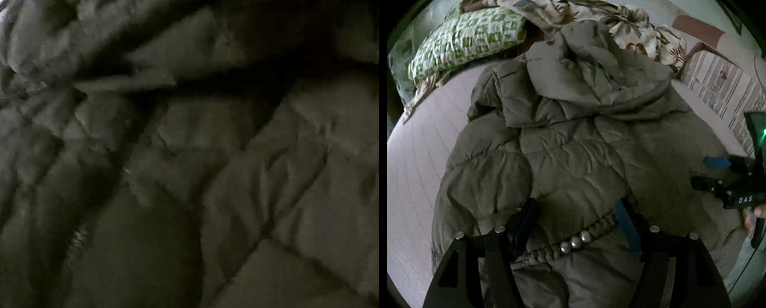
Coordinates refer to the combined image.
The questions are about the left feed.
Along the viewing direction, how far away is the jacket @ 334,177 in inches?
5.0 inches
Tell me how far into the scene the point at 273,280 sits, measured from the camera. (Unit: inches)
4.3 inches
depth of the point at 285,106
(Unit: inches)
6.3 inches
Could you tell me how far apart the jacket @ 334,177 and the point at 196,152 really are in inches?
2.4 inches
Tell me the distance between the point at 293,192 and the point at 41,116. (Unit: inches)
6.8 inches
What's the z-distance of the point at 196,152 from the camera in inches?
6.2 inches
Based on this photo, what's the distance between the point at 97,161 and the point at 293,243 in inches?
4.3 inches
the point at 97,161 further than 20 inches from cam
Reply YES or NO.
NO
